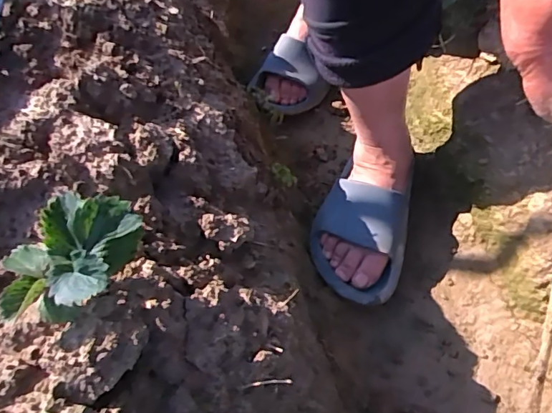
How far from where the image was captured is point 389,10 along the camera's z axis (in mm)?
418

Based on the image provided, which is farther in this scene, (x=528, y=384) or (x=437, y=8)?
(x=528, y=384)

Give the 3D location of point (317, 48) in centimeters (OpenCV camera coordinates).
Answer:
(4.3, -16.5, 48.8)

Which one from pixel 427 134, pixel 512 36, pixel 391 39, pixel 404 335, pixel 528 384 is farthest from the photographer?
pixel 427 134

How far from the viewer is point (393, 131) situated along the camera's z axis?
0.558 meters

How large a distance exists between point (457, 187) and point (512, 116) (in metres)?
0.109

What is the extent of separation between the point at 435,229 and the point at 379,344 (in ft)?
0.559

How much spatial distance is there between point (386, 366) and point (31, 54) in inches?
19.59

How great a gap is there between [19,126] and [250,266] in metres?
0.225

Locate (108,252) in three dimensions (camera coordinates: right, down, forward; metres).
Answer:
(-0.100, 0.028, 0.284)

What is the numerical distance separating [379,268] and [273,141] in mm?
258

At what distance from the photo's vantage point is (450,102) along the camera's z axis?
59.5cm

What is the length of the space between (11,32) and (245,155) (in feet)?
0.860

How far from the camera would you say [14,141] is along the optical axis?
0.382 metres

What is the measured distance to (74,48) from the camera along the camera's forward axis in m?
0.483

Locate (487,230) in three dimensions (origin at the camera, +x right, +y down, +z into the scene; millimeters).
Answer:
(256, 29, 566)

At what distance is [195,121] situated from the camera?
480 mm

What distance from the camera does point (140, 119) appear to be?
0.441 metres

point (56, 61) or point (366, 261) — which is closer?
point (56, 61)

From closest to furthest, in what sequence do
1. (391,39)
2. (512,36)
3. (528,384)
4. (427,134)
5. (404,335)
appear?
(512,36), (391,39), (528,384), (404,335), (427,134)

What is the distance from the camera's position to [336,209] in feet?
1.970

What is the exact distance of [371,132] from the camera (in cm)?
55.3

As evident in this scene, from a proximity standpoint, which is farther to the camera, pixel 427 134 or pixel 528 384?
pixel 427 134
